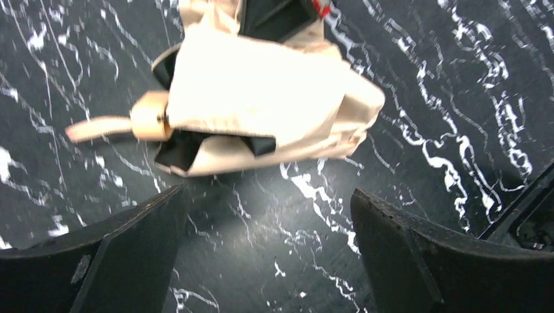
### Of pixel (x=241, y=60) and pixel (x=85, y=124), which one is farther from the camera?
Pixel (x=85, y=124)

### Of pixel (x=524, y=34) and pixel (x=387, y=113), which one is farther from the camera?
Pixel (x=524, y=34)

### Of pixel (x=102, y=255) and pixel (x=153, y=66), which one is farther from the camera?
Pixel (x=153, y=66)

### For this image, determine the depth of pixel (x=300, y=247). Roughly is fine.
~273 millimetres

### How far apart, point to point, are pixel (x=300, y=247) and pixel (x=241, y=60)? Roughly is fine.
~187 millimetres

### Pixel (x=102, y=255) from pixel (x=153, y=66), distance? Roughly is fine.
~211 millimetres

